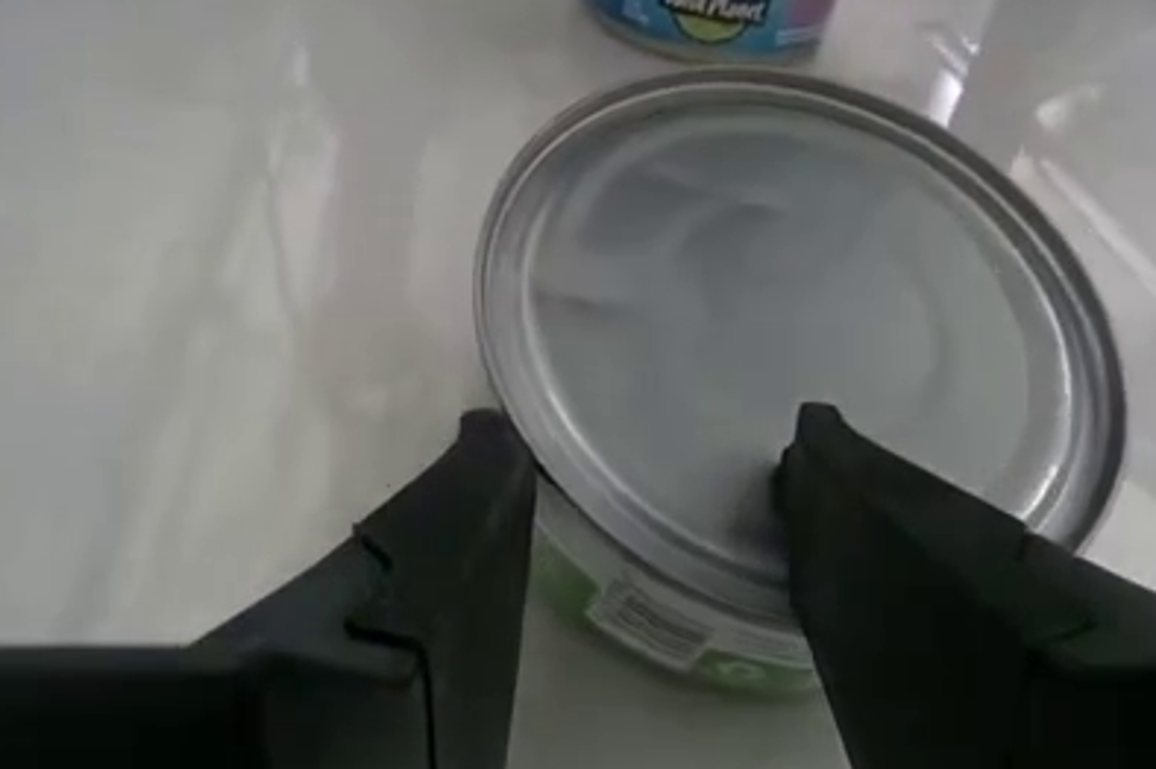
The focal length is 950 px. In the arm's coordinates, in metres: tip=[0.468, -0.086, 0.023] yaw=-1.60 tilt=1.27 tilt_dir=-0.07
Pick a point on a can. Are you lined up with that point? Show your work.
Can: pixel (761, 253)
Spot straight below the gripper: (643, 491)
Offset right in the image ≈ 0.017 m
Offset up in the image ≈ 0.036 m
Image right, in the arm's axes = (cos(yaw), sin(yaw)) = (cos(-1.60), sin(-1.60)) = (-0.029, -1.000)
Image up, in the arm's axes = (-sin(yaw), cos(yaw)) = (1.000, -0.029)
Move = offset right × image right + offset up × image up = 0.017 × (-0.029, -1.000) + 0.036 × (1.000, -0.029) = (0.036, -0.018) m
New position = tip + move = (0.468, -0.086) + (0.036, -0.018) = (0.504, -0.104) m
Length of the move = √(0.036² + (-0.018)²) = 0.040 m
Lined up (within 0.02 m)? 0.040 ≥ 0.02, so no
